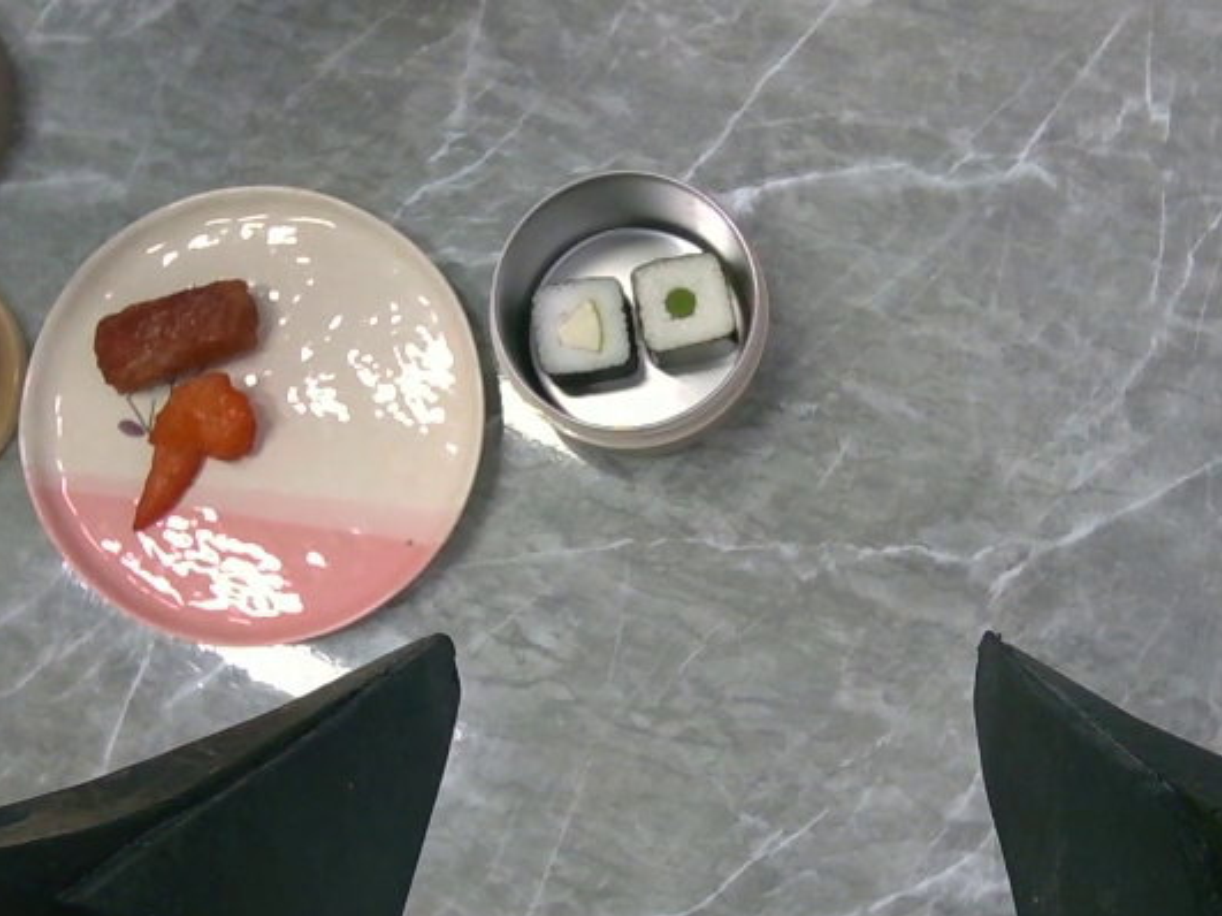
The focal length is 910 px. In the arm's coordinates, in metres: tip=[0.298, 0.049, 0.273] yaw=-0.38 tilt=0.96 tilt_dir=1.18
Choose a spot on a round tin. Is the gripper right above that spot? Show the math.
Round tin: at (611, 224)
Spot straight below the gripper: (733, 636)
Error right in the picture ≈ -0.054 m
Error up in the picture ≈ 0.184 m
Picture right, in the arm's axes = (cos(yaw), sin(yaw)) = (cos(-0.38), sin(-0.38)) = (0.929, -0.371)
Picture up, in the arm's axes = (-sin(yaw), cos(yaw)) = (0.371, 0.929)
Move = error right × picture right + error up × picture up = -0.054 × (0.929, -0.371) + 0.184 × (0.371, 0.929) = (0.018, 0.191) m
New position = tip + move = (0.298, 0.049) + (0.018, 0.191) = (0.316, 0.240) m
Length of the move = √(0.018² + 0.191²) = 0.192 m
Lined up (within 0.02 m)? 0.192 ≥ 0.02, so no
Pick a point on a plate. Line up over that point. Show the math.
Plate: at (288, 542)
Spot straight below the gripper: (733, 636)
Error right in the picture ≈ -0.200 m
Error up in the picture ≈ 0.042 m
Picture right, in the arm's axes = (cos(yaw), sin(yaw)) = (cos(-0.38), sin(-0.38)) = (0.929, -0.371)
Picture up, in the arm's axes = (-sin(yaw), cos(yaw)) = (0.371, 0.929)
Move = error right × picture right + error up × picture up = -0.200 × (0.929, -0.371) + 0.042 × (0.371, 0.929) = (-0.170, 0.113) m
New position = tip + move = (0.298, 0.049) + (-0.170, 0.113) = (0.128, 0.162) m
Length of the move = √((-0.170)² + 0.113²) = 0.204 m
Lined up before moving (within 0.02 m)? 0.204 ≥ 0.02, so no
